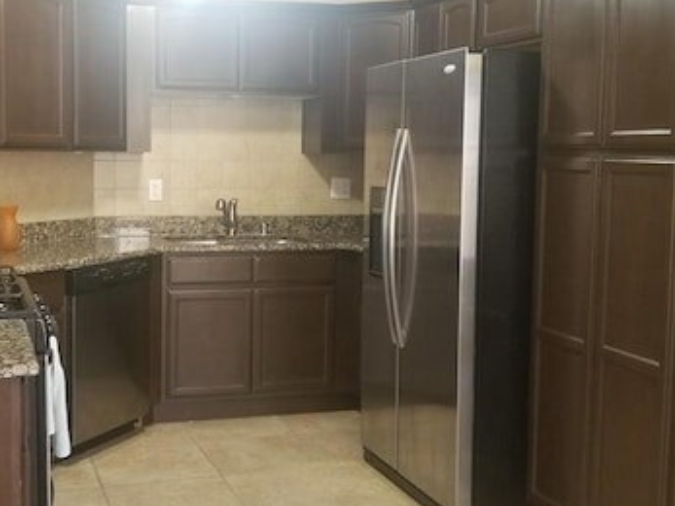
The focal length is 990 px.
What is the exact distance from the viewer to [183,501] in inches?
149

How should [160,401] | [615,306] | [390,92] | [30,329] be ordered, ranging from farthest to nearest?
[160,401] > [390,92] > [615,306] > [30,329]

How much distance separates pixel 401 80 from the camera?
380 centimetres

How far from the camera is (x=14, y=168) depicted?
4620 millimetres

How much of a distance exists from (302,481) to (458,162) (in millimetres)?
1508

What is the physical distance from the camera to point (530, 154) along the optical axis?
347cm

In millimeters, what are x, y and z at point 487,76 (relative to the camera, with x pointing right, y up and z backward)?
(508, 600, -3391)

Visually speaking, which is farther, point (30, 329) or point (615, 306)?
point (615, 306)

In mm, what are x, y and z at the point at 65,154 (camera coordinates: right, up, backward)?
(-1360, 491, -4849)

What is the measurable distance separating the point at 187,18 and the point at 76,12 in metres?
0.66

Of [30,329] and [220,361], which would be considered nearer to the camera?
[30,329]

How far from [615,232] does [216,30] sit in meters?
2.65

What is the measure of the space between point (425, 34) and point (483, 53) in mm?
1621

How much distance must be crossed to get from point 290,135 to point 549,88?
2.35 metres

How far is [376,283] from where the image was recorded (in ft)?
13.3

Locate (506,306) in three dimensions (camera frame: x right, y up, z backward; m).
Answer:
(0.59, -0.19, -3.50)

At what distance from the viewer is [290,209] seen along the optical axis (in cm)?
550

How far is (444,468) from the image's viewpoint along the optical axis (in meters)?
3.60

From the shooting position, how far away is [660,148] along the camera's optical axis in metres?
2.80

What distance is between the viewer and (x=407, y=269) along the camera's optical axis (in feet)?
12.3

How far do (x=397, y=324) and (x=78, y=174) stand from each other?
6.57 ft

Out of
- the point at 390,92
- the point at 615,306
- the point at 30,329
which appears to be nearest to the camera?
the point at 30,329

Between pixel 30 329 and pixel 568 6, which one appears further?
pixel 568 6
